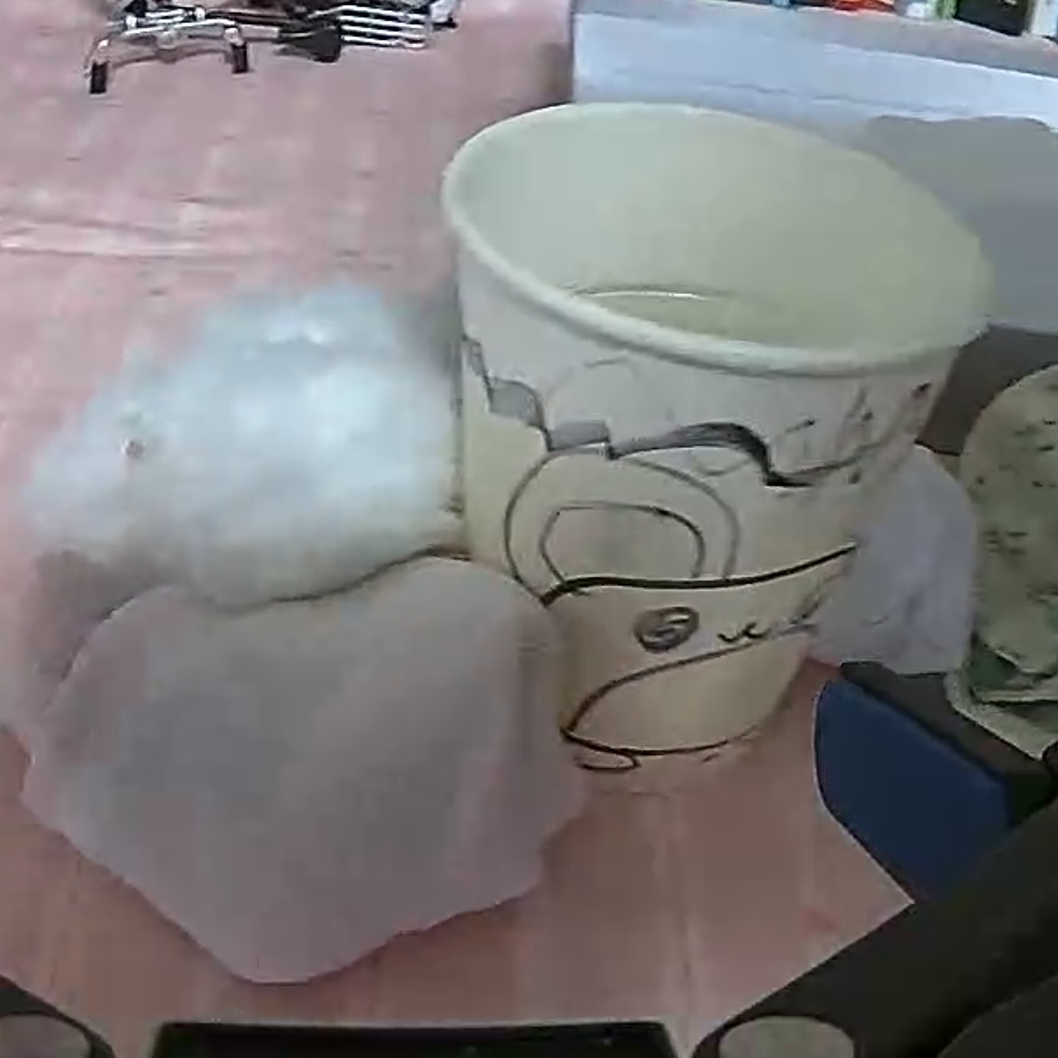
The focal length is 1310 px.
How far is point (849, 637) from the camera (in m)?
0.203
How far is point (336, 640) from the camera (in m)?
0.169
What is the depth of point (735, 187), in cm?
19.8
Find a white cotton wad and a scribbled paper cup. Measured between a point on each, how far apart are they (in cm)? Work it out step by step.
White cotton wad: pixel (278, 457), depth: about 18.4 cm
Scribbled paper cup: pixel (628, 338), depth: about 14.8 cm
Gap across the image: about 4.6 cm
Depth gap = 18.4 - 14.8 = 3.6 cm
Straight-line distance = sqrt(gap across the image^2 + depth gap^2) = sqrt(4.6^2 + 3.6^2) = 5.8 cm
